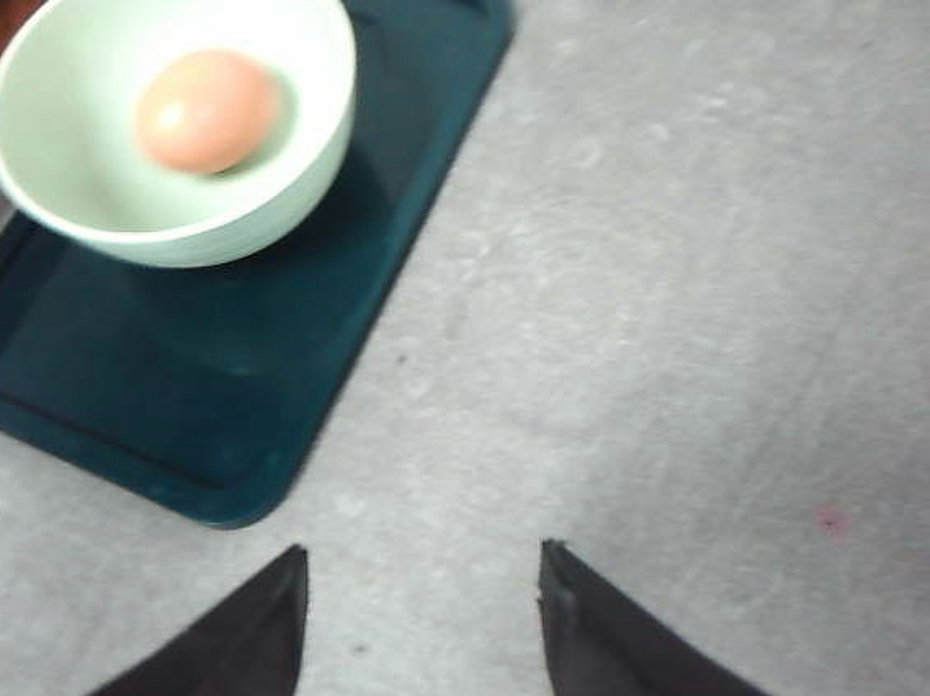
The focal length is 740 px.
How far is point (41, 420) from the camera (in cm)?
28.5
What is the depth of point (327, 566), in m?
0.262
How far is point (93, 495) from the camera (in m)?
0.279
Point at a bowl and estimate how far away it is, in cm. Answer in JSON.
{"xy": [71, 77], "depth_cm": 28.0}
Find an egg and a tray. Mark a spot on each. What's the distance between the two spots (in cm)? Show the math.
Egg: at (205, 115), depth ≈ 28.0 cm
Tray: at (183, 384), depth ≈ 28.7 cm
Difference across the image ≈ 10.2 cm
Depth difference = 28.7 - 28.0 = 0.7 cm
Total distance = √(difference across the image² + depth difference²) = √(10.2² + 0.7²) = 10.2 cm
